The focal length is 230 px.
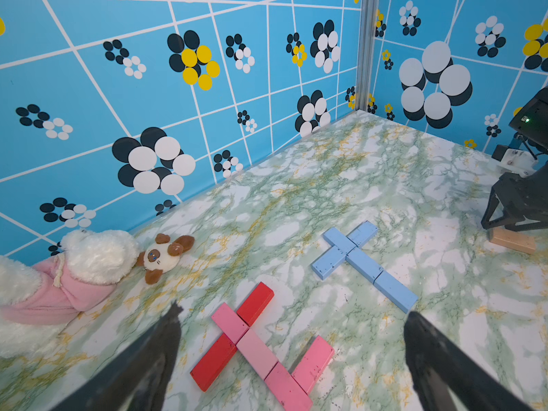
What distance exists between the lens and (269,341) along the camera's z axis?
365 mm

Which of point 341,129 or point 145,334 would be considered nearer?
point 145,334

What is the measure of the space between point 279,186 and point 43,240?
0.519m

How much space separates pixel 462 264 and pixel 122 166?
0.708m

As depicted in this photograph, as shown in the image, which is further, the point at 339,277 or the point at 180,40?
the point at 180,40

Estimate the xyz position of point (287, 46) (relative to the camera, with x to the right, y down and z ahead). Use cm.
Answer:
(3.8, -41.5, 62.1)

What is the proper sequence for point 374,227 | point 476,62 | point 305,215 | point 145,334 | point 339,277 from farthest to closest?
point 476,62 > point 305,215 > point 374,227 > point 339,277 > point 145,334

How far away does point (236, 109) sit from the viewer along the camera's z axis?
625 millimetres

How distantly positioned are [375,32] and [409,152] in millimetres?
423

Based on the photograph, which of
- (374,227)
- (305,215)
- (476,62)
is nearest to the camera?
(374,227)

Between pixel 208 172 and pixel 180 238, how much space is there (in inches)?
8.76

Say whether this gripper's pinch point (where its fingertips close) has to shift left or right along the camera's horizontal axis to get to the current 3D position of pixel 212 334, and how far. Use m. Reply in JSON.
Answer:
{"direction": "left", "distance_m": 0.103}

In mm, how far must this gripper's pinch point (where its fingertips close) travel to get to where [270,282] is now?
344

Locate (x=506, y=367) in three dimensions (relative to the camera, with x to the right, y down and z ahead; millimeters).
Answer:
(303, 199, 293)

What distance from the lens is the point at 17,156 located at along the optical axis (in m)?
0.429

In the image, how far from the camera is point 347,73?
2.635 feet

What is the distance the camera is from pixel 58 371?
0.386 metres

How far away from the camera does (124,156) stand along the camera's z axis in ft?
1.727

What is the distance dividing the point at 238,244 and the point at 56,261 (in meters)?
0.289

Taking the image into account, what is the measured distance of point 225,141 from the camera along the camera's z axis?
2.139ft

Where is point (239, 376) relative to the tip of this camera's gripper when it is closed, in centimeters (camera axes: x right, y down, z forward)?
(-5.3, 17.9, 24.2)

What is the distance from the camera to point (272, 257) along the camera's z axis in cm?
46.6

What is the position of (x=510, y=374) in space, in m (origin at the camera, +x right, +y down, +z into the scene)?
(0.304, 0.204, 0.288)

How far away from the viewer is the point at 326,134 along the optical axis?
2.486 ft

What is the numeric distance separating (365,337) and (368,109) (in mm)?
824

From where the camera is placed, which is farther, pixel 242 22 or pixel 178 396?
pixel 242 22

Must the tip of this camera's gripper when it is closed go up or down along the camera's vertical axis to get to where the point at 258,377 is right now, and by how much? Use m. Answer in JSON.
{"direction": "down", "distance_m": 0.178}
